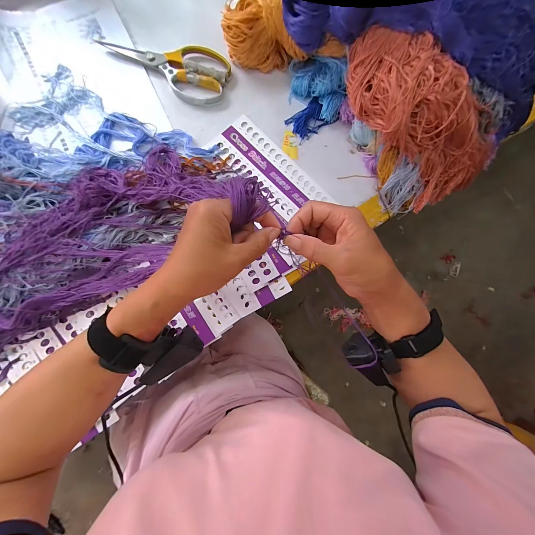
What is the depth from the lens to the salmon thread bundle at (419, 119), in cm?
33.5
